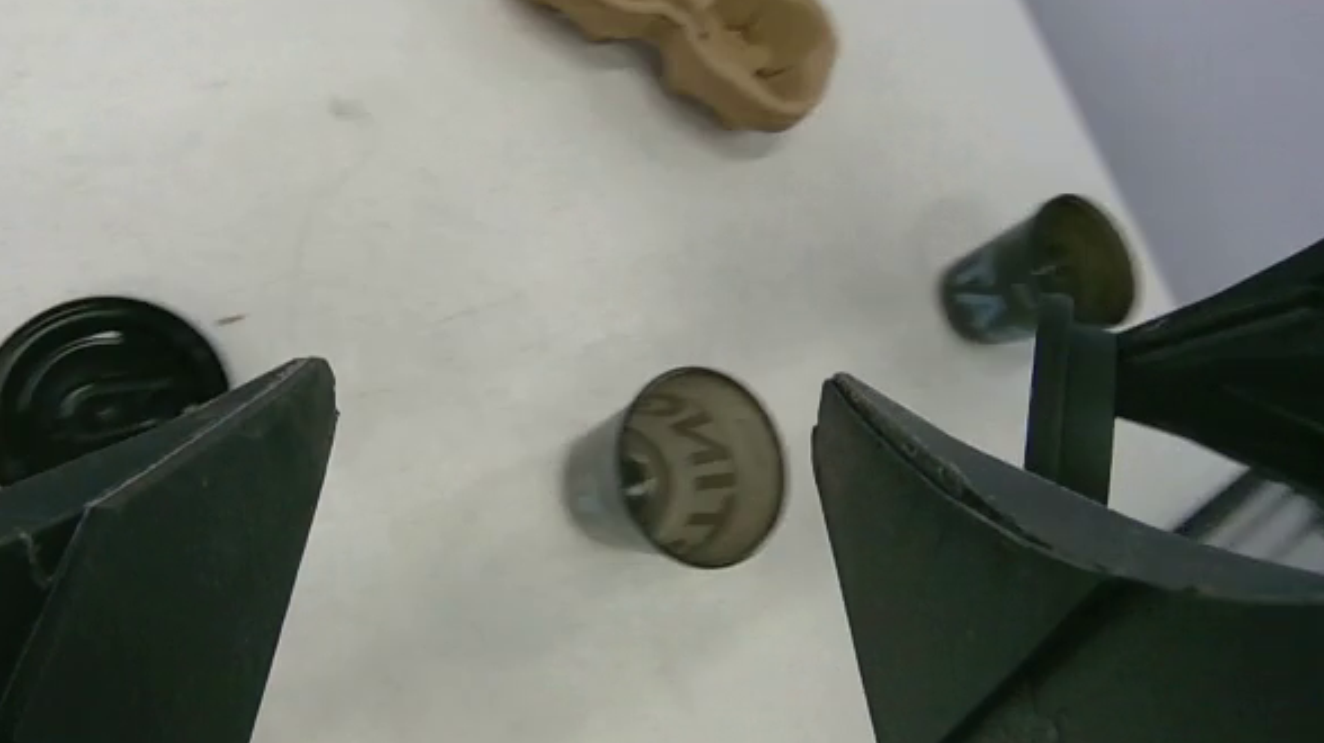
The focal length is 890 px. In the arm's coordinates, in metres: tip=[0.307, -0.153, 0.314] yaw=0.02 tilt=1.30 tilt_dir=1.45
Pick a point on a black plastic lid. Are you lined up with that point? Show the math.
Black plastic lid: pixel (97, 370)
Going straight down, the gripper lands at: (304, 543)
Offset right in the picture ≈ -0.093 m
Offset up in the picture ≈ 0.055 m
Picture right, in the arm's axes = (cos(yaw), sin(yaw)) = (cos(0.02), sin(0.02)) = (1.000, 0.020)
Picture up, in the arm's axes = (-sin(yaw), cos(yaw)) = (-0.020, 1.000)
Move = offset right × picture right + offset up × picture up = -0.093 × (1.000, 0.020) + 0.055 × (-0.020, 1.000) = (-0.094, 0.053) m
New position = tip + move = (0.307, -0.153) + (-0.094, 0.053) = (0.213, -0.100) m
Length of the move = √((-0.094)² + 0.053²) = 0.108 m
Lined up (within 0.02 m)? 0.108 ≥ 0.02, so no
